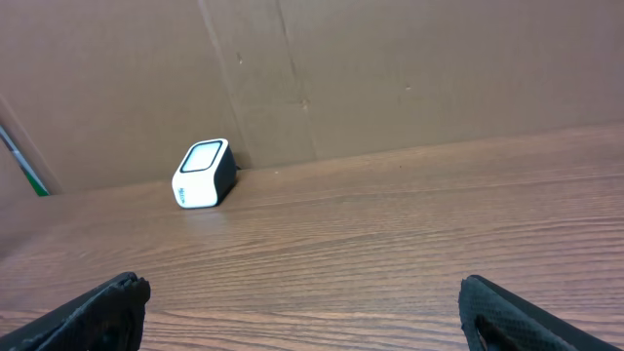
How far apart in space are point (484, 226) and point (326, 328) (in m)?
0.218

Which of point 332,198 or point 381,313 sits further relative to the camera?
point 332,198

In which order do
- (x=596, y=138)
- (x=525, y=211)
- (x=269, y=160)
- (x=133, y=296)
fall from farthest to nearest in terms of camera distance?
1. (x=269, y=160)
2. (x=596, y=138)
3. (x=525, y=211)
4. (x=133, y=296)

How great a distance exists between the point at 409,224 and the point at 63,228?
685 millimetres

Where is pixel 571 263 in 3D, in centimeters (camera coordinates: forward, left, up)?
(29.4, -24.7, -8.4)

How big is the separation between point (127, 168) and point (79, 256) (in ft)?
1.038

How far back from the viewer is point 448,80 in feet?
1.773

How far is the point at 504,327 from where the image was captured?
75 mm

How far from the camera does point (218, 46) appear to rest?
595mm

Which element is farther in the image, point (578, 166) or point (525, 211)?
point (578, 166)

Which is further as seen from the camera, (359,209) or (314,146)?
(314,146)

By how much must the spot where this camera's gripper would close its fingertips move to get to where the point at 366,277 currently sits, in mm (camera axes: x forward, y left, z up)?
(245, -61, -76)

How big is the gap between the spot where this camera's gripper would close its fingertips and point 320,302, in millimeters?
250

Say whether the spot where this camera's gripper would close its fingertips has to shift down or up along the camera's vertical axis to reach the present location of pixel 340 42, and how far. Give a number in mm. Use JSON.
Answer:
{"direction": "up", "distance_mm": 264}

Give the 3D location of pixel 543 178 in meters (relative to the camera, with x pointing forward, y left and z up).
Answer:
(0.421, -0.315, -0.006)

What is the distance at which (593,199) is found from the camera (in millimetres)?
365

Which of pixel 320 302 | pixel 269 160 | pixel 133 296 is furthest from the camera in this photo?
pixel 269 160

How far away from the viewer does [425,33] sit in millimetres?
515

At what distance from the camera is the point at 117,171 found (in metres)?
0.808

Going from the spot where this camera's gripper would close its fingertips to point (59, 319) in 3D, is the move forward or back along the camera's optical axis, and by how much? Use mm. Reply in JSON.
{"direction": "back", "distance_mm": 29}

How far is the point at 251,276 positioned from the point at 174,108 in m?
0.455

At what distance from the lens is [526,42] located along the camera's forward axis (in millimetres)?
492

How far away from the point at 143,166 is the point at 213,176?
1.071 ft

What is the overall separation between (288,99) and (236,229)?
0.892 feet

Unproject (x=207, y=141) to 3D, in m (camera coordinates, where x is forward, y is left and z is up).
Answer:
(0.635, 0.205, 0.065)

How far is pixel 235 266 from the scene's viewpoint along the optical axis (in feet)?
1.343

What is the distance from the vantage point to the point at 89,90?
71.2 cm
